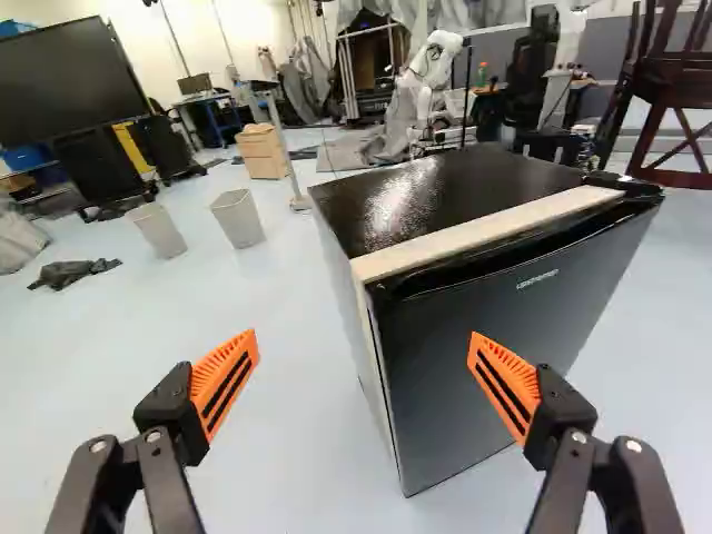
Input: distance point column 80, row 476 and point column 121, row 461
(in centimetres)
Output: 1.5 cm.
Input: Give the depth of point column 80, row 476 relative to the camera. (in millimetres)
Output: 85 mm.
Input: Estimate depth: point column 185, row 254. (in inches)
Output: 87.5 in.
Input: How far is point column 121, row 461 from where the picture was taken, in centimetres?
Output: 9.9 cm.
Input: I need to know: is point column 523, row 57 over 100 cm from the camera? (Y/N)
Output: Y.
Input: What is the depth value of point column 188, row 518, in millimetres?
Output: 76 mm.
